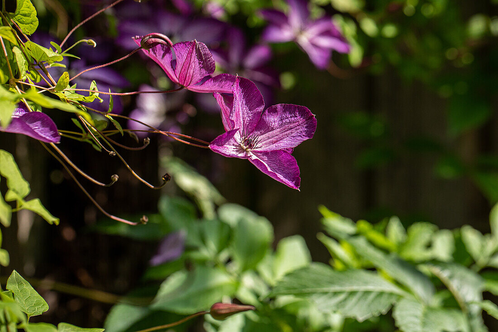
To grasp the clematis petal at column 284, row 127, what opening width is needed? 24 mm
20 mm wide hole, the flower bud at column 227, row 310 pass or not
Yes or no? yes
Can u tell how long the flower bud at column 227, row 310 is 28 mm
